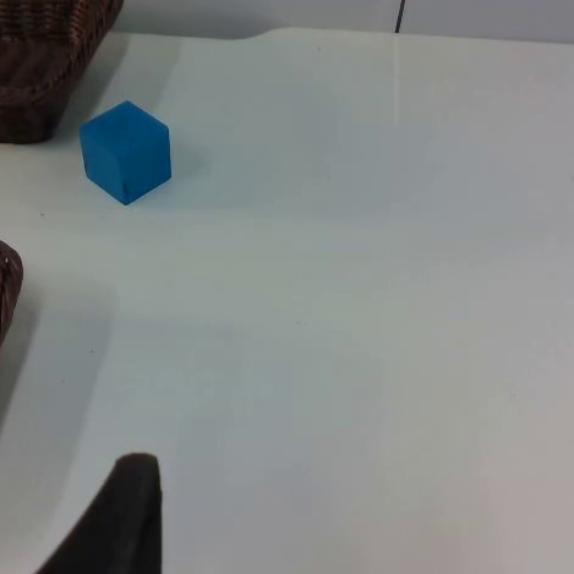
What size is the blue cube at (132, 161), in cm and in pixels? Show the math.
Actual span ≈ 6.7 cm
Opposite edges: (103, 112), (150, 190)
Span in pixels = sqrt((150 - 103)^2 + (190 - 112)^2) = 91 px
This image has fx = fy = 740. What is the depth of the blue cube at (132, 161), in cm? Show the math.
Distance from the camera = focal length * actual span / span in pixels = 740 * 6.7 / 91 = 54.5 cm
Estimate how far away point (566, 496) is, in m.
0.411
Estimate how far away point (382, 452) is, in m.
0.431
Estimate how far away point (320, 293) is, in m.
0.511
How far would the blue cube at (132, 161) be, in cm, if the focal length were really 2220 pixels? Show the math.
Distance from the camera = focal length * actual span / span in pixels = 2220 * 6.7 / 91 = 163.5 cm
